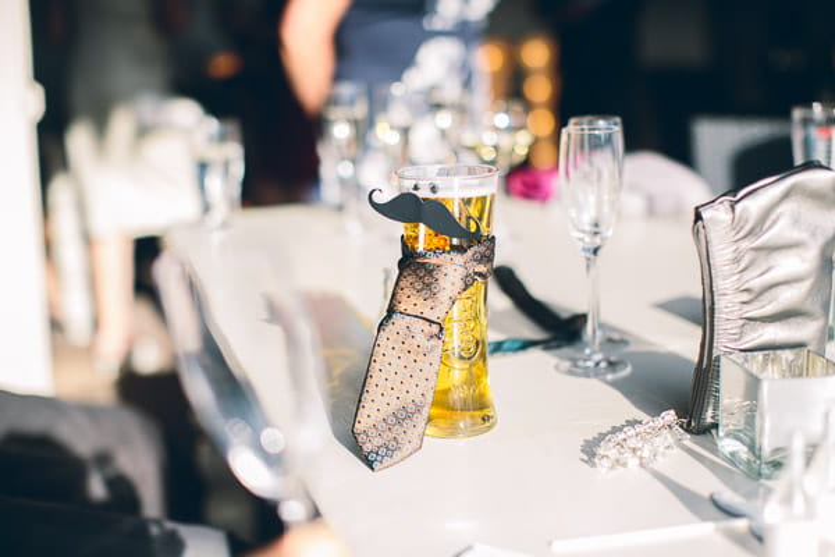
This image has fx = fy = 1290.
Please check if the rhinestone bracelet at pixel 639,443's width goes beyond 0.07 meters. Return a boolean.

false

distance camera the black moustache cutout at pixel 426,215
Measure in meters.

Maybe 0.891 meters.

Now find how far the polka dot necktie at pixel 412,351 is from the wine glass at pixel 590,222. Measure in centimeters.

Roughly 24.3 centimeters in a straight line.

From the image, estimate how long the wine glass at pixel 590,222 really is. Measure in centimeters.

It's about 20.5 centimeters long.

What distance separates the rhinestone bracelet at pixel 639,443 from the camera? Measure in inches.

About 35.3 inches from the camera.

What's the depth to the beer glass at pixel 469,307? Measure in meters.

It's roughly 0.939 meters from the lens.

